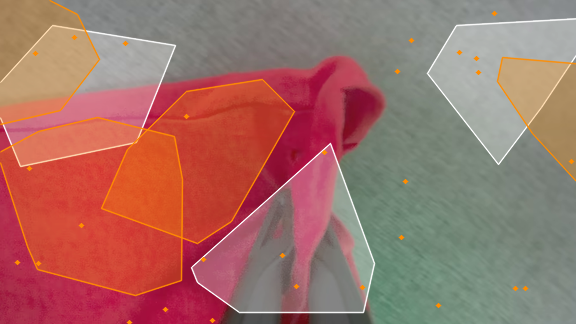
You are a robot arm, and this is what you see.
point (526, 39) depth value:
4.2 in
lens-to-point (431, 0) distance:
4.0 in
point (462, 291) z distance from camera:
4.3 in
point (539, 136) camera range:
4.3 in
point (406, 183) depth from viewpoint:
4.1 in
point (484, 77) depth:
4.1 in
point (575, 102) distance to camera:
4.4 in
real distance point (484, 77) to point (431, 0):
1.2 in
